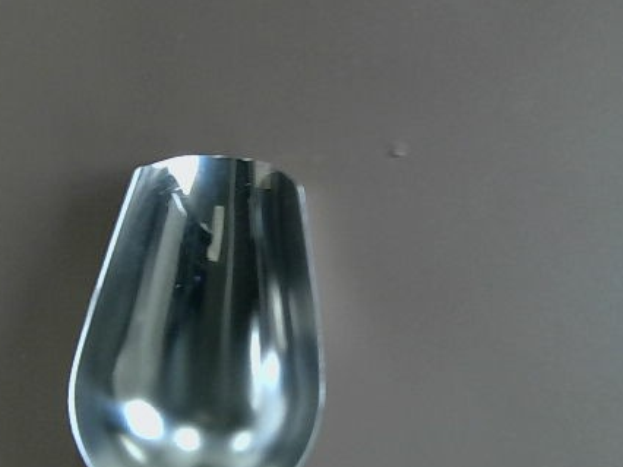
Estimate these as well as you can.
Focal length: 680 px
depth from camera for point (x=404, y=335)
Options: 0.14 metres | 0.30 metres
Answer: 0.30 metres
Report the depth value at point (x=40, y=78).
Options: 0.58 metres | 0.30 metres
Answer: 0.30 metres
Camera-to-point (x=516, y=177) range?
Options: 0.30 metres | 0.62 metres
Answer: 0.30 metres
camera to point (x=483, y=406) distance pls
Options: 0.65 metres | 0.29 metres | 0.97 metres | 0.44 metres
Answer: 0.29 metres
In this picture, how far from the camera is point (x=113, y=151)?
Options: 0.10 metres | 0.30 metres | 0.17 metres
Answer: 0.30 metres
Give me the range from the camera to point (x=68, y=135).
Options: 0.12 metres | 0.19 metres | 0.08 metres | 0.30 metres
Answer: 0.30 metres
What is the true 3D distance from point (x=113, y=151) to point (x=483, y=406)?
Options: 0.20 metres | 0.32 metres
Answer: 0.20 metres
